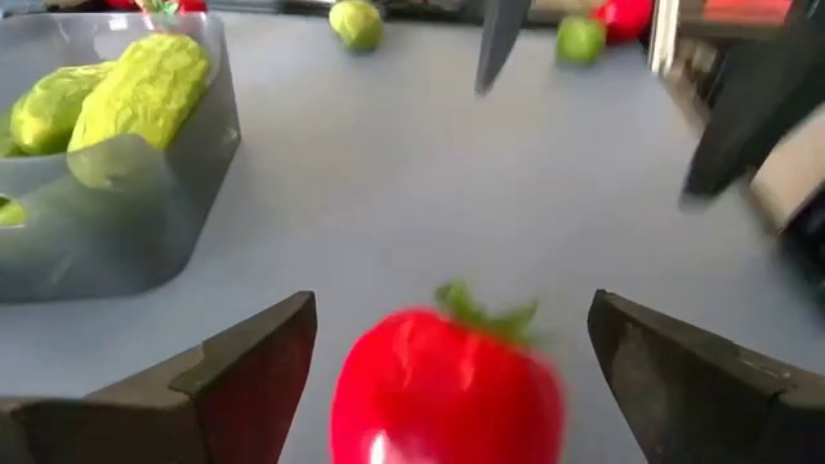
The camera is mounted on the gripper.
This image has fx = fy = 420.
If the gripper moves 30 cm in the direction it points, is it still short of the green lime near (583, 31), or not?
Yes.

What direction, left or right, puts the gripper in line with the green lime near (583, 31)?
To line up with the green lime near (583, 31), the gripper must shift right.

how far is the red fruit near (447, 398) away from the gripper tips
The gap from the gripper tips to the red fruit near (447, 398) is around 1.0 in.

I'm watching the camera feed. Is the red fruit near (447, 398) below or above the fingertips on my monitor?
In the image, the red fruit near (447, 398) is below the fingertips.

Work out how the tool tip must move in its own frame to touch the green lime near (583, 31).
In the tool frame, the offset from the fingertips to the green lime near (583, 31) is 6.5 in to the right, 4.3 in up and 15.3 in forward.

